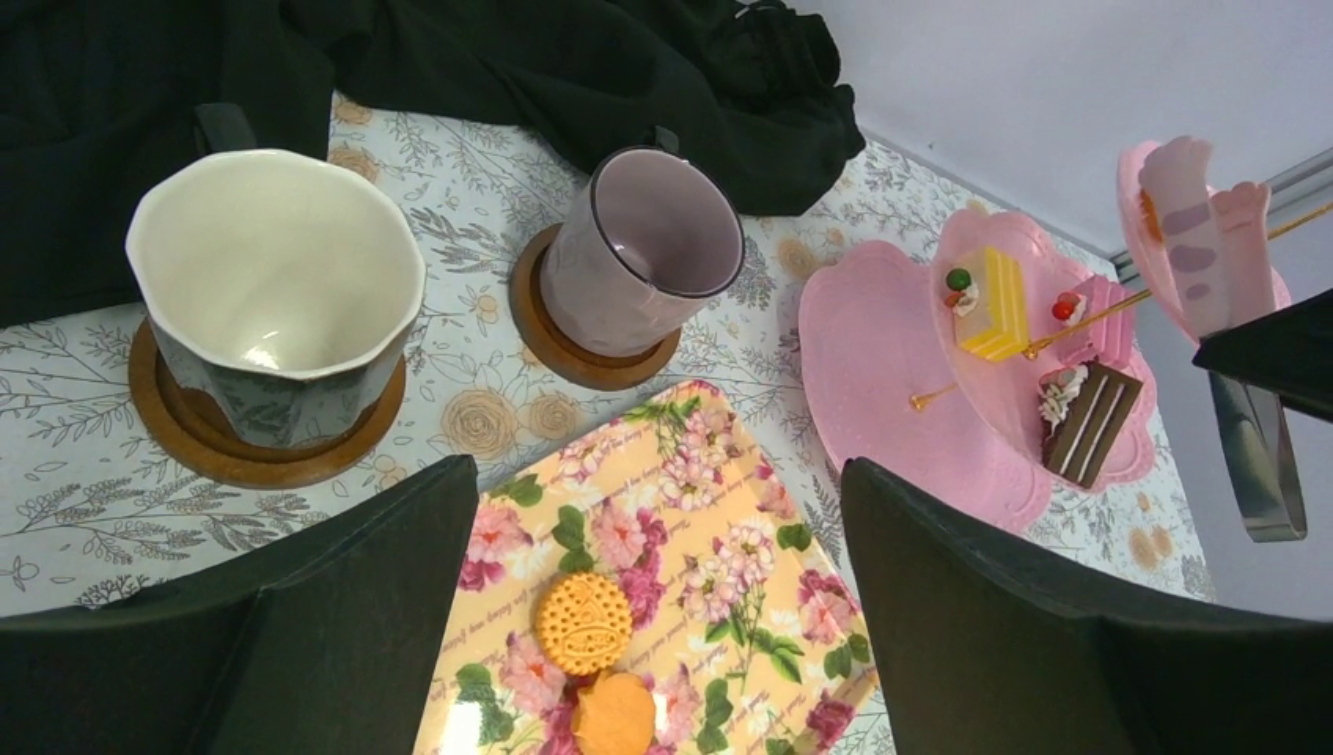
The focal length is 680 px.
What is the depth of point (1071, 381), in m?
0.399
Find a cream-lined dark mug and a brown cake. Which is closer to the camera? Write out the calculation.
Cream-lined dark mug: at (275, 299), depth ≈ 28.9 cm
Brown cake: at (1088, 422), depth ≈ 39.2 cm
Depths: 28.9 < 39.2
Answer: cream-lined dark mug
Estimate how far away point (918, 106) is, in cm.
65.1
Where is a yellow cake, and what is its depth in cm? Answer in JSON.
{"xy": [994, 307], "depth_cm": 40.2}
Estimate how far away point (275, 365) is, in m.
0.301
